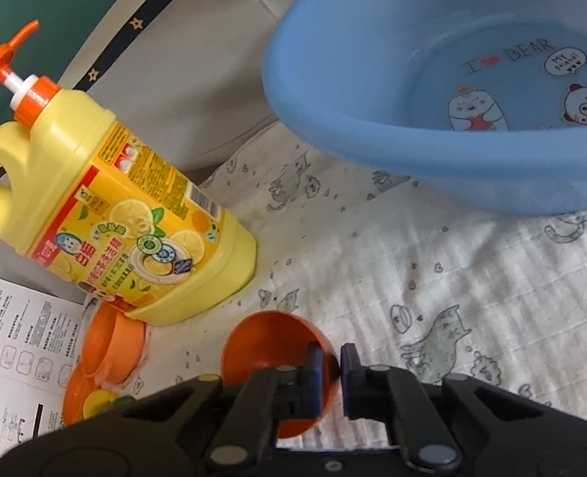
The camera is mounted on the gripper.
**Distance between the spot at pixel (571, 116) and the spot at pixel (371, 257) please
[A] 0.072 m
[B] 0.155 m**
[B] 0.155 m

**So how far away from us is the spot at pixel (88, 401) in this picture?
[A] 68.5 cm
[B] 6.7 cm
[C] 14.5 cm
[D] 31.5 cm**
[D] 31.5 cm

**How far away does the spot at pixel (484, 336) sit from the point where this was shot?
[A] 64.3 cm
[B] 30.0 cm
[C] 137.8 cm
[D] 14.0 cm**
[D] 14.0 cm

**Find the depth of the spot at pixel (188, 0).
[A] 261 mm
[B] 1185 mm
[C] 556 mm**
[A] 261 mm

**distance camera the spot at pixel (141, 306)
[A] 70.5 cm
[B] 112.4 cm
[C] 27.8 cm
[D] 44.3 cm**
[C] 27.8 cm

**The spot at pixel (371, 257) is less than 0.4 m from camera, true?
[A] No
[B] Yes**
[B] Yes

